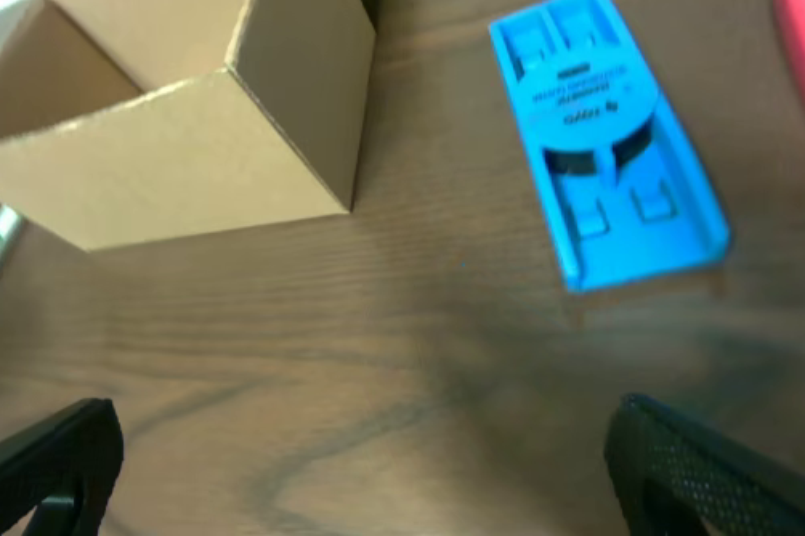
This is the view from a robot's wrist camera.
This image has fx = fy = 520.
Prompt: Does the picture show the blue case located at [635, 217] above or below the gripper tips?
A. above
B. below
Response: A

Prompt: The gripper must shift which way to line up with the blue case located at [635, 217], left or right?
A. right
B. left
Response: A

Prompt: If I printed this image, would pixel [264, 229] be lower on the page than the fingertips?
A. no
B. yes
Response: A

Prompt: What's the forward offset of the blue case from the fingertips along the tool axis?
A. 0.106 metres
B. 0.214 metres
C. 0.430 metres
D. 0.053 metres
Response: A

